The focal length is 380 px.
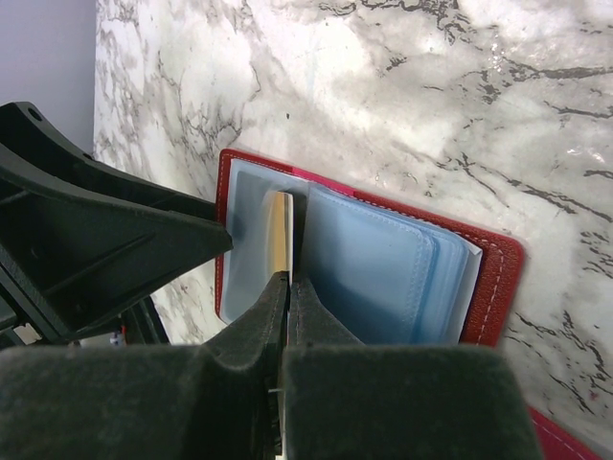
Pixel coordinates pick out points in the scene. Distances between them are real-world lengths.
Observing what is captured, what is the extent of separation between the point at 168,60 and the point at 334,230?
0.219m

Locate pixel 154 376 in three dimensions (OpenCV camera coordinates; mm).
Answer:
(-13, 12, 32)

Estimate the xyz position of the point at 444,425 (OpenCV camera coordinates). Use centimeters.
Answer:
(1.1, 1.5, 2.9)

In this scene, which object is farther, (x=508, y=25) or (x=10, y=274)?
(x=10, y=274)

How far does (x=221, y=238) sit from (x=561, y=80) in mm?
146

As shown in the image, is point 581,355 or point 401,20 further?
point 401,20

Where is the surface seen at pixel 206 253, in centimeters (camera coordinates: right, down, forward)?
(-5.0, 1.0, 18.3)

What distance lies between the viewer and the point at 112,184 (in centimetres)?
19.8

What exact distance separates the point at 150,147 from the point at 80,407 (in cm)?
33.6

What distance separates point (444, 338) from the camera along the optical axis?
112mm

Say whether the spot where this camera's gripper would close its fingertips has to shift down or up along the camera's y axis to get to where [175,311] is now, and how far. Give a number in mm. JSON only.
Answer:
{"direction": "down", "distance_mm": 48}

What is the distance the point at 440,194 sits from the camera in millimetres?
113

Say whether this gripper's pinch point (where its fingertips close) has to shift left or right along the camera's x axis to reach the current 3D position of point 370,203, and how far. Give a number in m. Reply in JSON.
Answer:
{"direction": "right", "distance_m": 0.028}

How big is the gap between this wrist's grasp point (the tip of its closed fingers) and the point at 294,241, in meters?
0.020

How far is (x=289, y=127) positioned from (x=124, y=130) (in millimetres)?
303

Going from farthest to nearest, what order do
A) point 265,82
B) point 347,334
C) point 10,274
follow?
point 265,82 → point 10,274 → point 347,334

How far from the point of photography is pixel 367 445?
29 millimetres

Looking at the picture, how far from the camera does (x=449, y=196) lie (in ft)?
0.364

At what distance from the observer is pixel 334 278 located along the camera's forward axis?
0.146m

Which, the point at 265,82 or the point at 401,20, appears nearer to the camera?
the point at 401,20

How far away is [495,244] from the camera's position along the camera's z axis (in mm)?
100

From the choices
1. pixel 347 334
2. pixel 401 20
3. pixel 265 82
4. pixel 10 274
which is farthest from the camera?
pixel 265 82

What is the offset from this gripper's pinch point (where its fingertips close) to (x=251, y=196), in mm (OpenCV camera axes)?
(-23, -37, 40)

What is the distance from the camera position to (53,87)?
0.524 metres

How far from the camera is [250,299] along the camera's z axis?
0.655ft

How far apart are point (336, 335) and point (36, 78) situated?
2.019ft
